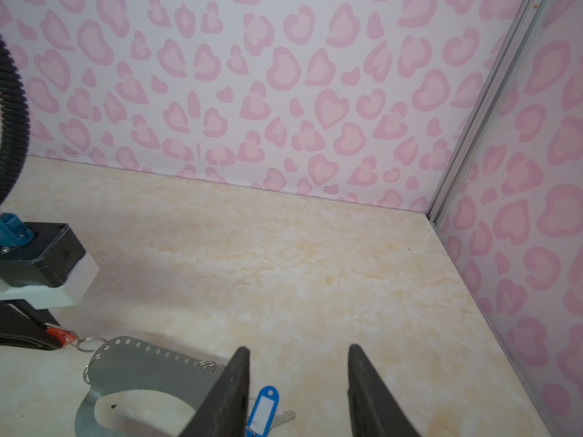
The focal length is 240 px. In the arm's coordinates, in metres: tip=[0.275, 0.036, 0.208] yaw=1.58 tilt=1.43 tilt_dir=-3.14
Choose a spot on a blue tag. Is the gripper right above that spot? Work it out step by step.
Blue tag: at (267, 401)
Going straight down, the gripper lands: below the image
Error right in the image ≈ -0.011 m
Error up in the image ≈ 0.060 m
Image right, in the arm's axes = (cos(yaw), sin(yaw)) = (cos(1.58), sin(1.58)) = (-0.009, 1.000)
Image up, in the arm's axes = (-sin(yaw), cos(yaw)) = (-1.000, -0.009)
Move = error right × image right + error up × image up = -0.011 × (-0.009, 1.000) + 0.060 × (-1.000, -0.009) = (-0.060, -0.012) m
Target = tip + move = (0.275, 0.036) + (-0.060, -0.012) = (0.215, 0.024) m
Length of the move = √((-0.060)² + (-0.012)²) = 0.061 m
Lined up (within 0.02 m)? 0.061 ≥ 0.02, so no
